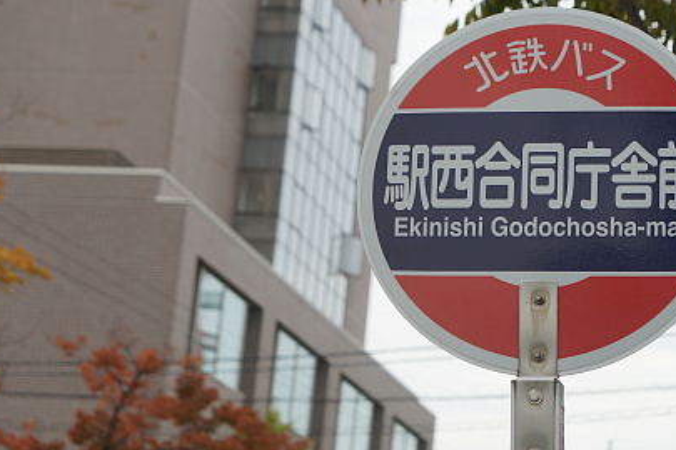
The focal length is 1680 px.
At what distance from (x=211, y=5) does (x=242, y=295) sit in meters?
7.22

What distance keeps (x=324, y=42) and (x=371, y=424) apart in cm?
1015

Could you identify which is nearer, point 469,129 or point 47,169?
point 469,129

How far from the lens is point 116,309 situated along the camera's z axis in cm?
3158

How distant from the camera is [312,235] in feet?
139

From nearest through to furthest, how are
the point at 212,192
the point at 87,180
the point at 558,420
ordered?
the point at 558,420 → the point at 87,180 → the point at 212,192

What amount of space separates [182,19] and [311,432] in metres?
10.2

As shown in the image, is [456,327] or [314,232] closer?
[456,327]

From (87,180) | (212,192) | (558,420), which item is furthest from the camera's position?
(212,192)

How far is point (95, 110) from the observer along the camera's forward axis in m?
36.7

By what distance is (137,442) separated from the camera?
24.0m

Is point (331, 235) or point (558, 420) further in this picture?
point (331, 235)

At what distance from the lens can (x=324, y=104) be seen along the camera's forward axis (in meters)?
43.3

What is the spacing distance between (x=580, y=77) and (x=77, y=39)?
34682mm

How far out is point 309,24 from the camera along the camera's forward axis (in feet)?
136

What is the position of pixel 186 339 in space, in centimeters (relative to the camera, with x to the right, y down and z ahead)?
(-289, 218, 3225)

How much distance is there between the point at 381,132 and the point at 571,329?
58cm

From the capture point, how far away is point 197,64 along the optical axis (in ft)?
123

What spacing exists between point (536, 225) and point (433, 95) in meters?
0.39

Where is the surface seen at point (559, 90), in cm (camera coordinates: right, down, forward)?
(44, -27, 334)

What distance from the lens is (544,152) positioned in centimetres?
326

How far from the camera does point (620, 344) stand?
319cm

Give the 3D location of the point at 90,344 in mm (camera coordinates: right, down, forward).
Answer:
(-4621, 2233, 31737)
